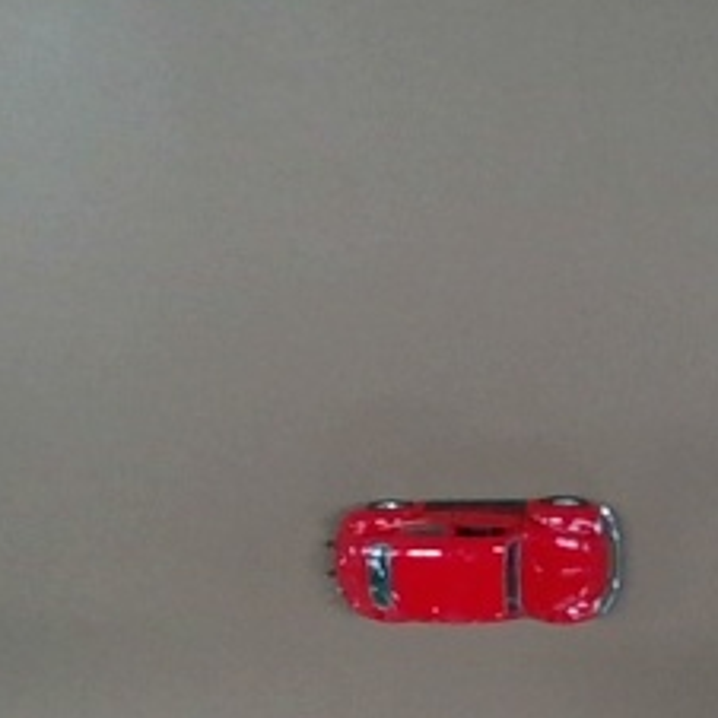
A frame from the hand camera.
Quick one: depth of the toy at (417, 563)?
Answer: around 46.4 cm
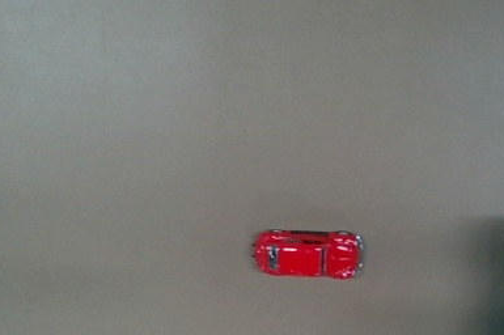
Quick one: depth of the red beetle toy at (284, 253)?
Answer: around 50.4 cm
